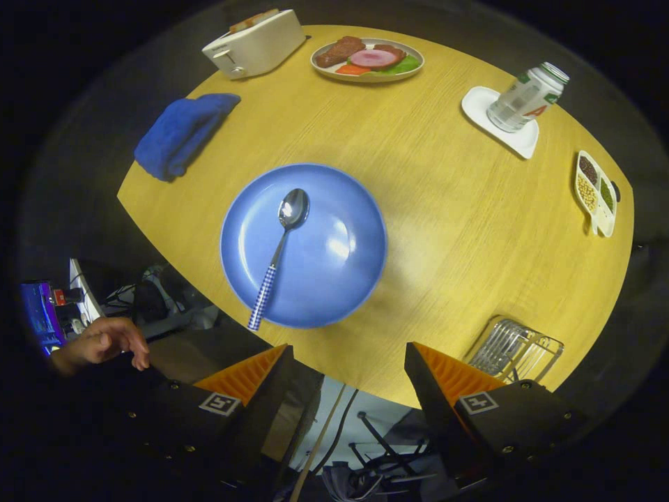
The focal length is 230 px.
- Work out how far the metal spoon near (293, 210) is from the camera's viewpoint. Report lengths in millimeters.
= 268
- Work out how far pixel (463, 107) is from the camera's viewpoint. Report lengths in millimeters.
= 240
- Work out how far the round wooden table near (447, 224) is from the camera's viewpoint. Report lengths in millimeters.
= 255
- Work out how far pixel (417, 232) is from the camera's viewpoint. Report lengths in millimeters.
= 263
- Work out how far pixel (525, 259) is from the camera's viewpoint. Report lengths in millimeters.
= 233
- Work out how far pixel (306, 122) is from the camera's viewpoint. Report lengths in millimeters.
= 285
